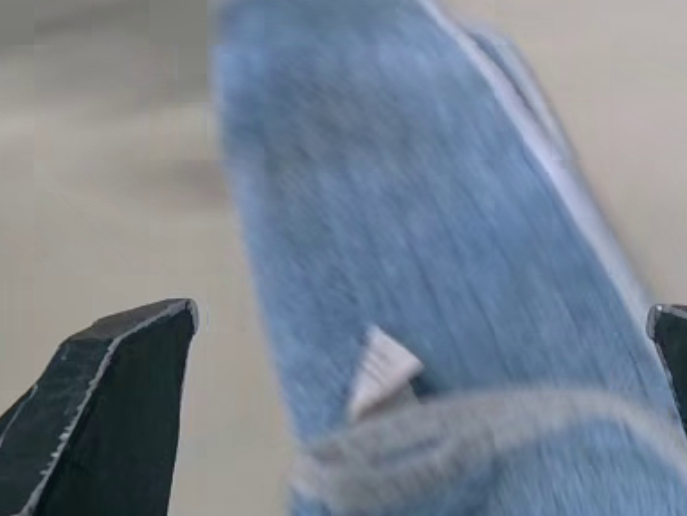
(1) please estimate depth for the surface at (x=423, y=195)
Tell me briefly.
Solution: Looking through the camera, the surface at (x=423, y=195) is about 22.5 cm away.
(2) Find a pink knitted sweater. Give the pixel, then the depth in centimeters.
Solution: I can't tell, because I don't see any pink knitted sweater.
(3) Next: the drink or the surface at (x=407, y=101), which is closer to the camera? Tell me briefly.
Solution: I'd need a view that shows the drink, and this one doesn't.
